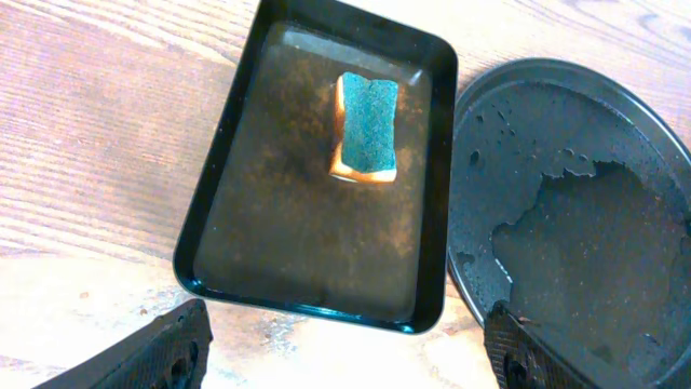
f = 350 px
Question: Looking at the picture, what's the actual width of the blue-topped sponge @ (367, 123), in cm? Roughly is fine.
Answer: 5 centimeters

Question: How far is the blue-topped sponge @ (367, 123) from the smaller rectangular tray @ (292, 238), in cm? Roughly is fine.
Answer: 11 centimeters

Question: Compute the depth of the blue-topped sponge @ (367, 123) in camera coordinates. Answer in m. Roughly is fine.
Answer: 0.29 meters

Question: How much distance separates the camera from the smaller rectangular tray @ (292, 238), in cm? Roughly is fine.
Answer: 27 centimeters

